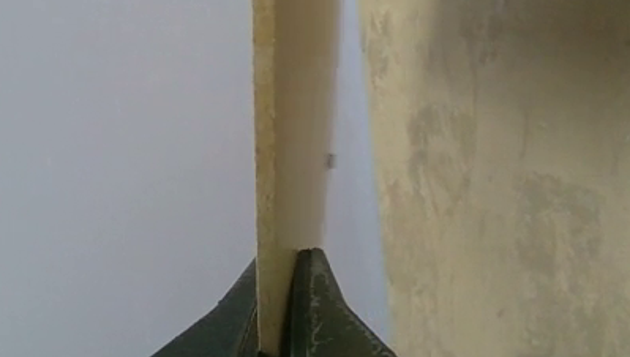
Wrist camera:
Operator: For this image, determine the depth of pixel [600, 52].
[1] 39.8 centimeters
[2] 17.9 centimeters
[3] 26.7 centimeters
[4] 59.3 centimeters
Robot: 1
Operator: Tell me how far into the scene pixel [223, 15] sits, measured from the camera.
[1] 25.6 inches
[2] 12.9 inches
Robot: 1
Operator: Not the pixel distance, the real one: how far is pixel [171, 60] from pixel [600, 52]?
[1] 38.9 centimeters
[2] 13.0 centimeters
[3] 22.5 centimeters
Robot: 1
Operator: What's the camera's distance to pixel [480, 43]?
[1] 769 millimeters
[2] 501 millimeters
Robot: 2
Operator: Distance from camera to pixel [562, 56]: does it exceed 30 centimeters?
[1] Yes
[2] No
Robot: 1
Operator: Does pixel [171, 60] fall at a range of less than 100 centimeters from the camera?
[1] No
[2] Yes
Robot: 2
